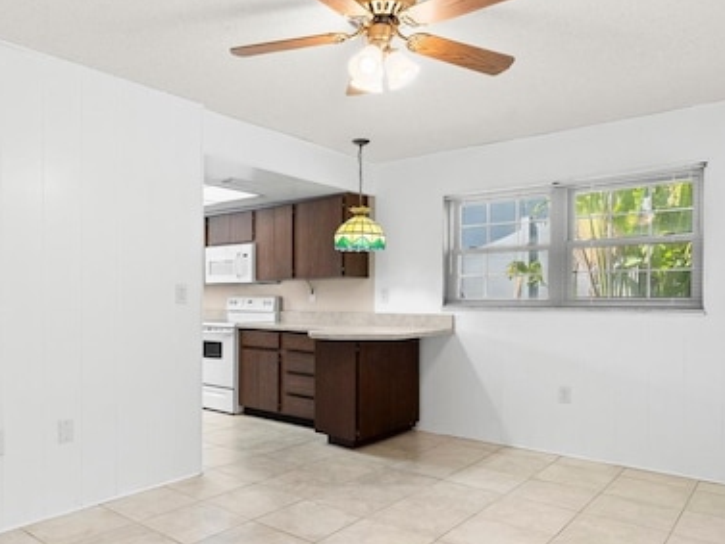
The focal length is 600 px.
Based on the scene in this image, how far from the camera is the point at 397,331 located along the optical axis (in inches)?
185

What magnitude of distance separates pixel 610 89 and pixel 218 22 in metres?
2.32

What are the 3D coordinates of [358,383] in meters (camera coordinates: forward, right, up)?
(4.45, -0.04, -0.83)

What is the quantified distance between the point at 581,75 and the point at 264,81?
1754 millimetres

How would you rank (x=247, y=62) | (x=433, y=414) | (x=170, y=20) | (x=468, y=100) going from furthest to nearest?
(x=433, y=414)
(x=468, y=100)
(x=247, y=62)
(x=170, y=20)

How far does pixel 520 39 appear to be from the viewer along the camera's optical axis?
293 cm

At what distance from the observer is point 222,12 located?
8.46 ft

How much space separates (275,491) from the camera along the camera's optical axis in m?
3.41

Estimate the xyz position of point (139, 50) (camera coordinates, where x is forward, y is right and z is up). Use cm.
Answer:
(296, -112, 110)

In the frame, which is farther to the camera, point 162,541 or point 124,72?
point 124,72

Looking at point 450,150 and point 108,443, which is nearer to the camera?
point 108,443

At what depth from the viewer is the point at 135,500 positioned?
318 cm

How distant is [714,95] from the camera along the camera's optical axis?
3.81 metres

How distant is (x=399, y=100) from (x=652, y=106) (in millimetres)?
1625

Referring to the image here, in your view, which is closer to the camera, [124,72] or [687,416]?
[124,72]

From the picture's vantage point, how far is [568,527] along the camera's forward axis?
3030mm

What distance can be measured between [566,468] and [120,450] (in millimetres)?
2863

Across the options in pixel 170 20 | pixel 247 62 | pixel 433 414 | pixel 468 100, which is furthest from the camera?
pixel 433 414

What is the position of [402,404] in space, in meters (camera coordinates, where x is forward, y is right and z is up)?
(4.93, 0.32, -1.09)

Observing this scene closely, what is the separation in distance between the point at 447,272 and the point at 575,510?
2289 millimetres

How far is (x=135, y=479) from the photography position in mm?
3308

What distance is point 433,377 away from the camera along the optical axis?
5072mm

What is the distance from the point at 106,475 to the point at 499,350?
2967mm
